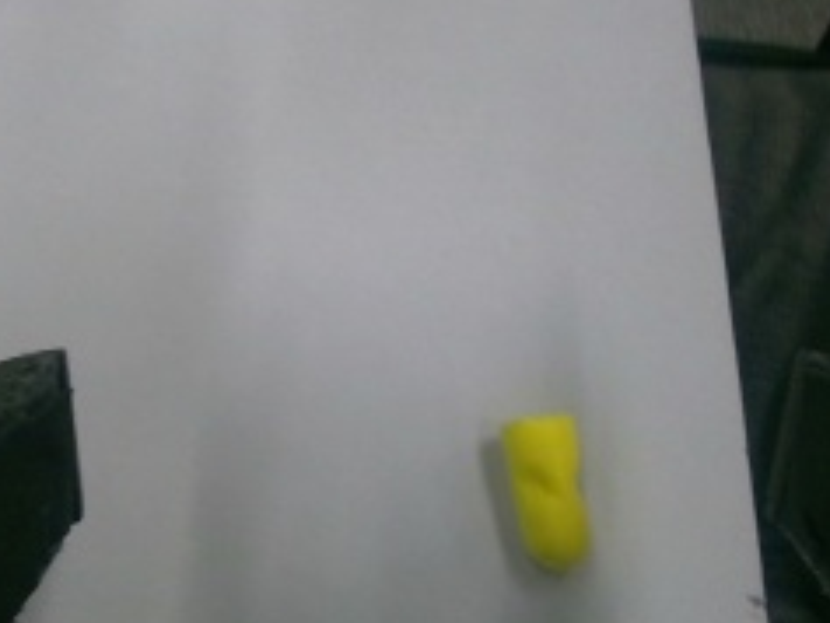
The yellow earplug has a width of 1.0 cm.
The yellow earplug lies at roughly 12.8 cm from the camera.
The longest visible dimension of the yellow earplug is 2.5 cm.
